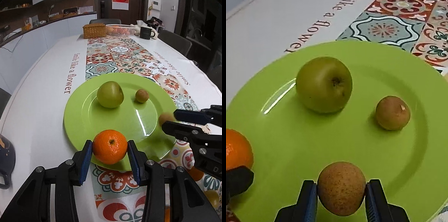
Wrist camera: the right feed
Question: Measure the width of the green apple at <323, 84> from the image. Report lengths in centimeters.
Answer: 4.8

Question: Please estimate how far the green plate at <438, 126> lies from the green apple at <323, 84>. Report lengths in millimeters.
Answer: 100

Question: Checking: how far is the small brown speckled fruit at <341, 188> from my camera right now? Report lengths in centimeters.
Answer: 10.8

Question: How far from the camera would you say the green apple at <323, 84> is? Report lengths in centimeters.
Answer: 19.3

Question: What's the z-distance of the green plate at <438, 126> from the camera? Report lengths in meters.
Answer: 0.185

